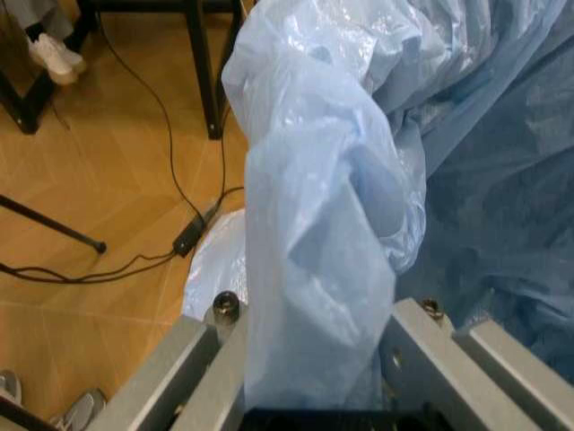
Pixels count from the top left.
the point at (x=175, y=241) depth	103.9 cm
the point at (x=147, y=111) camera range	140.4 cm
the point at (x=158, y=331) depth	91.5 cm
